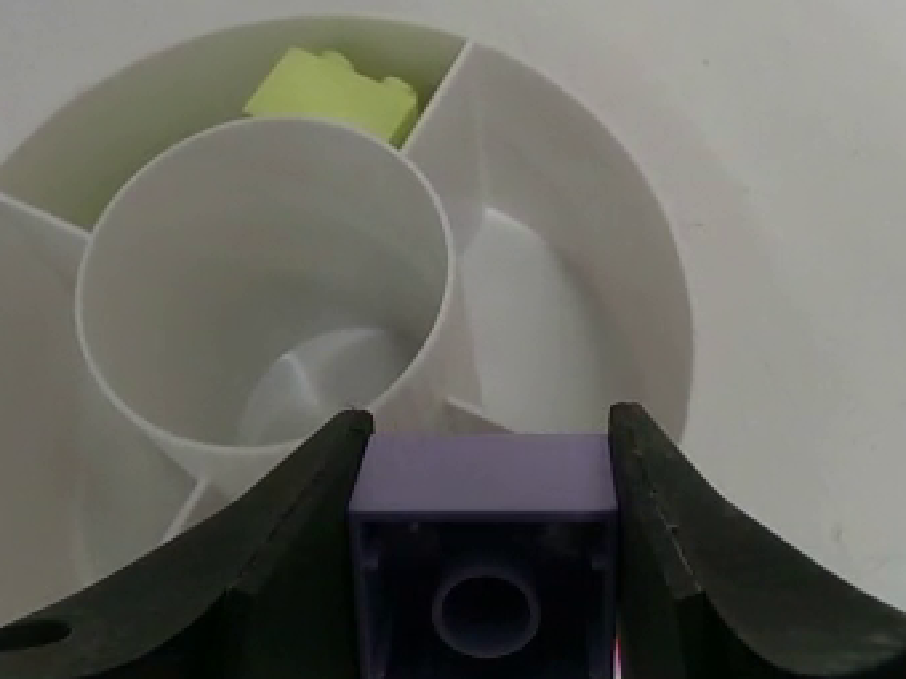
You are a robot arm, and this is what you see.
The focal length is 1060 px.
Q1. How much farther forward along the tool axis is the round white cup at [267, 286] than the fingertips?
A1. 2.6 in

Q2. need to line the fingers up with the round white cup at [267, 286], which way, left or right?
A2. left

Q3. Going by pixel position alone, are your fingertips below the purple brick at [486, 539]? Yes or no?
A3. no

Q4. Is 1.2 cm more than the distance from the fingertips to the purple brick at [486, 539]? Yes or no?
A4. no

